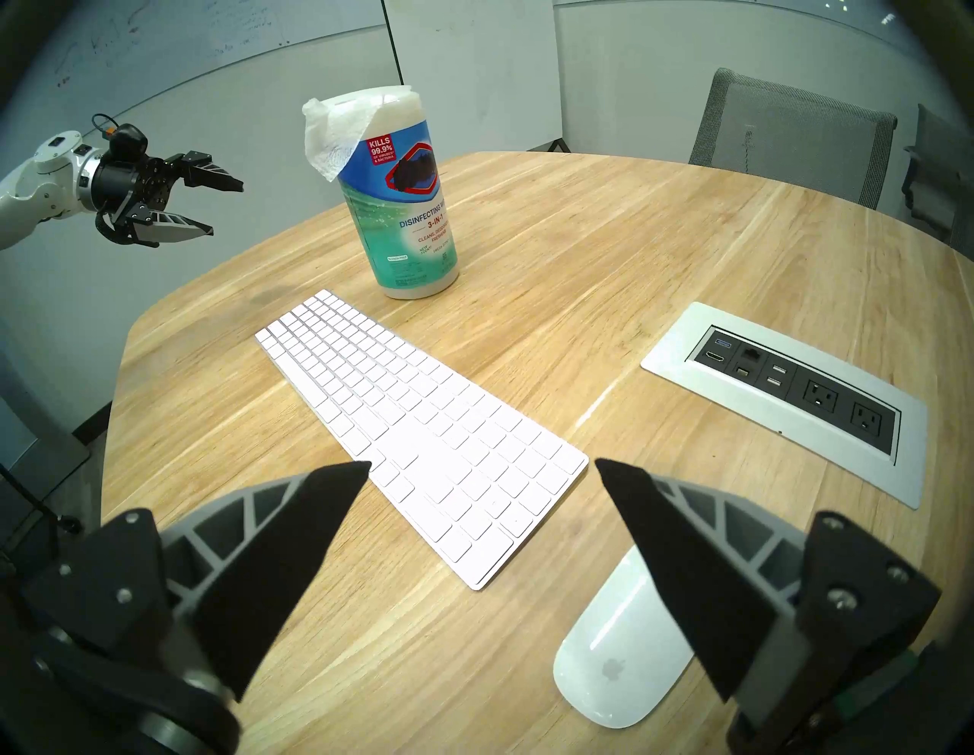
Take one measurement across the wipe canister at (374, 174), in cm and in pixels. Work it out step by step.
True span ≈ 21.8 cm
Opposite edges: (355, 92), (403, 298)
Span in pixels = √((403 - 355)² + (298 - 92)²) = 212 px
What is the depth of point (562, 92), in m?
2.395
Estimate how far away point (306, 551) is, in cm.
8.0
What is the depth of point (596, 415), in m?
0.290
